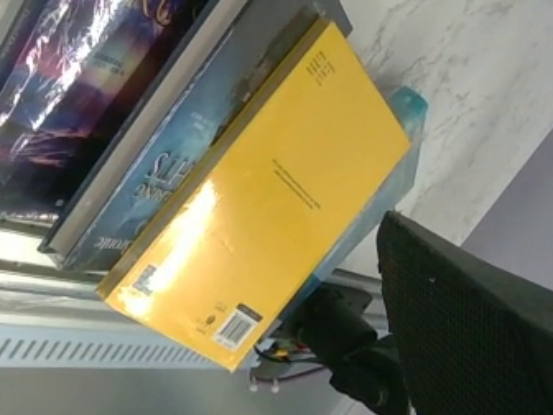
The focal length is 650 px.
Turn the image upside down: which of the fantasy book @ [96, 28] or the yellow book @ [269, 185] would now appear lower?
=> the fantasy book
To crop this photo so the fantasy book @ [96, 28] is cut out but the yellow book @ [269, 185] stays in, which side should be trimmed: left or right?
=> left
